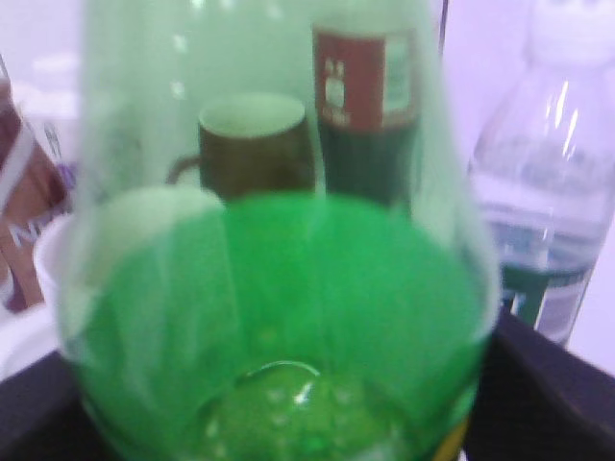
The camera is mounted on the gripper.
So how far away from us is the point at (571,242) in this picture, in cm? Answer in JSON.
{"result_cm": 17.0}
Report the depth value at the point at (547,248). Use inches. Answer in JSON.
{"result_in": 6.8}
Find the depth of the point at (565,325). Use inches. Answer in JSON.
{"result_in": 7.6}
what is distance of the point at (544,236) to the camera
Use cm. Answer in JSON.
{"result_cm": 17.2}
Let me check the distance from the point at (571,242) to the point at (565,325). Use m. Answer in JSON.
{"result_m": 0.042}
